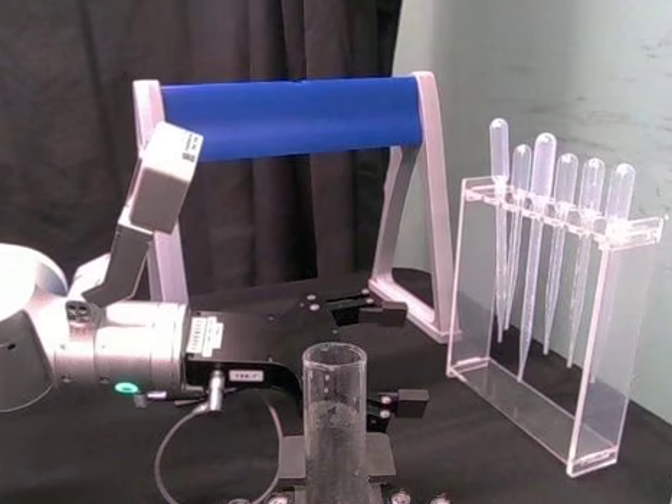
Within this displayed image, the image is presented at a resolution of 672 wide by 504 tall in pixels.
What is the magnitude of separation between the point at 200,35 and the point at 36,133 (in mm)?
345

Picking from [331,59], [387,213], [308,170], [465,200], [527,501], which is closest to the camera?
[527,501]

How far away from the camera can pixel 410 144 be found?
581mm

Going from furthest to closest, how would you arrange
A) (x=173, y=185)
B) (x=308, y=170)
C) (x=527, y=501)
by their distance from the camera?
1. (x=308, y=170)
2. (x=527, y=501)
3. (x=173, y=185)

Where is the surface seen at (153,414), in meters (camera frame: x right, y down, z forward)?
(-0.159, 0.141, 0.482)

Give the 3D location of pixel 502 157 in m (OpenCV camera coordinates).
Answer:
(0.134, -0.076, 0.466)

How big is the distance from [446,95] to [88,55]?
0.69m

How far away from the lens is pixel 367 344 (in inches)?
23.50

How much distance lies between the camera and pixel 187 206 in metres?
1.08

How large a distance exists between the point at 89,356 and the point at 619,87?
0.76m

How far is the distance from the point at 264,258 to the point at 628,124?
2.008 ft

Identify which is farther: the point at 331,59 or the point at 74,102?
the point at 74,102

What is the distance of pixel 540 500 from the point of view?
0.39 meters

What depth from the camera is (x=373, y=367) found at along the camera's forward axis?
1.826 feet

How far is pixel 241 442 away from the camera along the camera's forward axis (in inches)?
17.63

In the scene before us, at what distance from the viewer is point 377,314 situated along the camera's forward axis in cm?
39.9

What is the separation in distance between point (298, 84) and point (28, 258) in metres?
0.29

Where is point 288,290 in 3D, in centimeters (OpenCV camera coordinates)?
(-6.2, 4.9, 73.5)

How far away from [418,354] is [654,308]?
404 mm

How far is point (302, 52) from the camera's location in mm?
917

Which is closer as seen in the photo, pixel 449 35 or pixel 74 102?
pixel 74 102

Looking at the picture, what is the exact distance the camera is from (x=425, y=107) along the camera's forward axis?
0.57 meters

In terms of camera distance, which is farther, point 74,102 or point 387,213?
point 74,102
